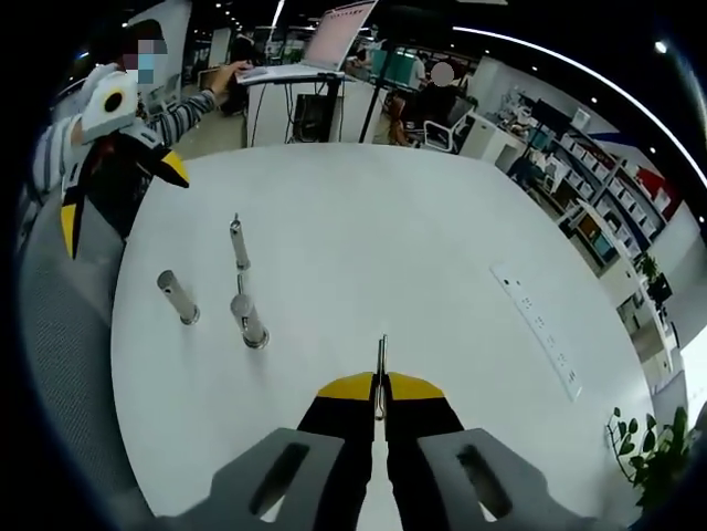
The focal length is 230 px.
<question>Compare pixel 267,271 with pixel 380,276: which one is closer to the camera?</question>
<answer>pixel 267,271</answer>
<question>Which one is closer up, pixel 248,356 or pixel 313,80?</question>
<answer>pixel 248,356</answer>
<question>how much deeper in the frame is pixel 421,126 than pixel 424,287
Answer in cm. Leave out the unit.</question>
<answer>152.5</answer>
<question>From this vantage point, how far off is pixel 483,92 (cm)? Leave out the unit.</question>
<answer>371.8</answer>
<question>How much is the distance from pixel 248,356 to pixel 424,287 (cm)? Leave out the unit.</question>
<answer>22.6</answer>
